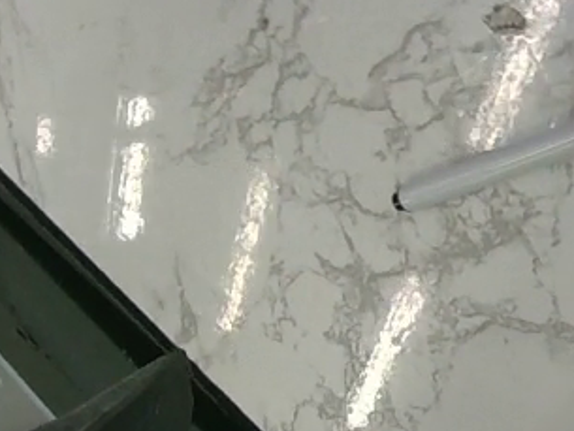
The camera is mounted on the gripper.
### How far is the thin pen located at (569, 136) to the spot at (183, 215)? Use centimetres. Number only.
19.3

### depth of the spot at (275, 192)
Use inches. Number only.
11.5

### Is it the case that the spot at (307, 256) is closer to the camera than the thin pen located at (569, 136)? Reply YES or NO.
NO

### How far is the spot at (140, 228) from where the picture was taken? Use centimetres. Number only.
37.0

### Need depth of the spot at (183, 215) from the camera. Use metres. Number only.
0.341

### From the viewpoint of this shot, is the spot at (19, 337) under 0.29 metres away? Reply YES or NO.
NO

